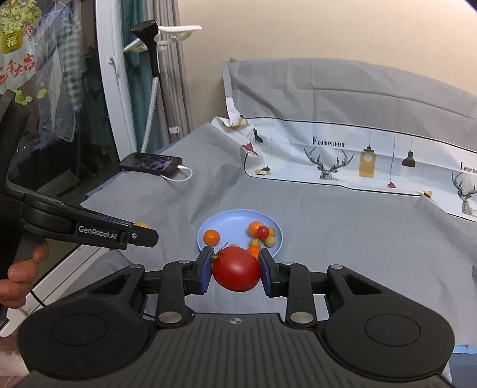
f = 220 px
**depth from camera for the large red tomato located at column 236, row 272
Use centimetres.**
11.7 cm

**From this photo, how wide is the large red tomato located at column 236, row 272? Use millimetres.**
27 mm

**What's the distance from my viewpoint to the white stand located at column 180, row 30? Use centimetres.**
66.4 cm

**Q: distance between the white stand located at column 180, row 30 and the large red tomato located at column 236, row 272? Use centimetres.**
91.5 cm

